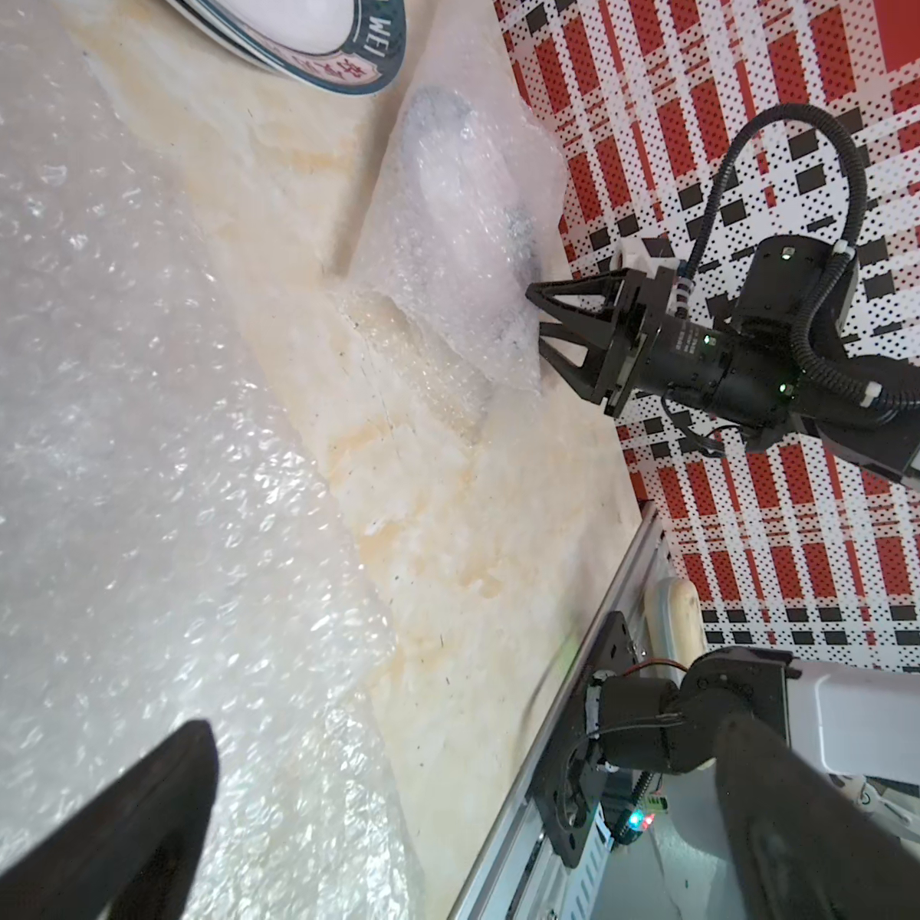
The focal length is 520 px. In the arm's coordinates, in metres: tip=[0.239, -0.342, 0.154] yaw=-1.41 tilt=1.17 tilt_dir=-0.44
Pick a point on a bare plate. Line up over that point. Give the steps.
Bare plate: pixel (326, 40)
Where the gripper would land: (135, 721)
Offset right in the image ≈ 0.016 m
Offset up in the image ≈ 0.327 m
Image right, in the arm's axes = (cos(yaw), sin(yaw)) = (cos(-1.41), sin(-1.41)) = (0.160, -0.987)
Image up, in the arm's axes = (-sin(yaw), cos(yaw)) = (0.987, 0.160)
Move = offset right × image right + offset up × image up = 0.016 × (0.160, -0.987) + 0.327 × (0.987, 0.160) = (0.325, 0.037) m
New position = tip + move = (0.239, -0.342) + (0.325, 0.037) = (0.564, -0.305) m
Distance to move = √(0.325² + 0.037²) = 0.327 m
Lined up to begin with (within 0.02 m)? 0.327 ≥ 0.02, so no
